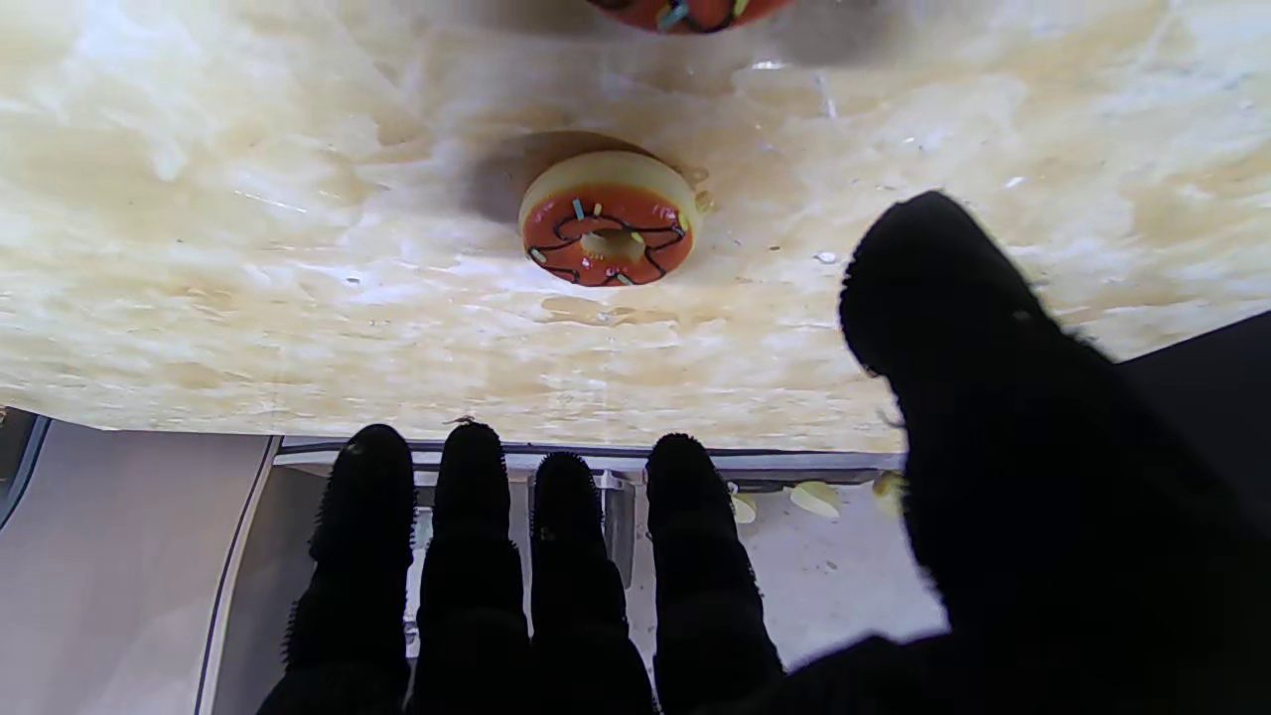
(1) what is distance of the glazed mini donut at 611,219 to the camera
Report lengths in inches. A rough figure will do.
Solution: 5 in
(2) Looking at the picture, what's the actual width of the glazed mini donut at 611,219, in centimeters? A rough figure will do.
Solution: 5 cm
